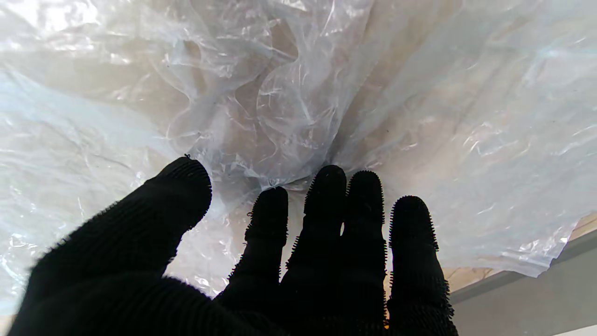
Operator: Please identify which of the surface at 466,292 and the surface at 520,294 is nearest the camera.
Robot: surface at 520,294
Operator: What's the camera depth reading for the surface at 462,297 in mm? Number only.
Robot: 378
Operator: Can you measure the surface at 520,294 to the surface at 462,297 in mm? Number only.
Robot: 73
